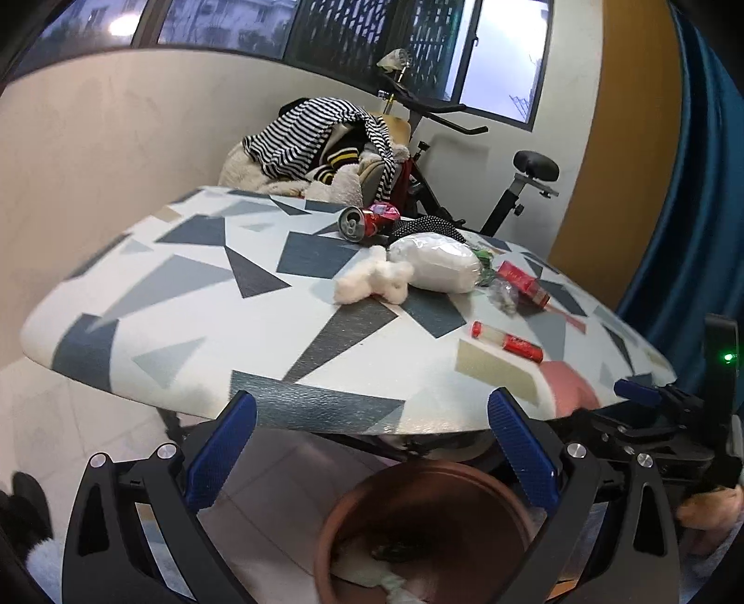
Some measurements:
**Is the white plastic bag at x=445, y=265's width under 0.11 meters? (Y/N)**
Y.

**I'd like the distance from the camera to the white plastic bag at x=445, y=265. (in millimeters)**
Close to 292 millimeters.

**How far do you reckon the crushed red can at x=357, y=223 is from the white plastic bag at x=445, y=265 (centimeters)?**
My estimate is 17.8 centimeters.

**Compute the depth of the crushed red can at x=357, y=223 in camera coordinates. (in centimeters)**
Maybe 41.5 centimeters.

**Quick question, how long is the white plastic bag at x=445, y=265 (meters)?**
around 0.105 meters

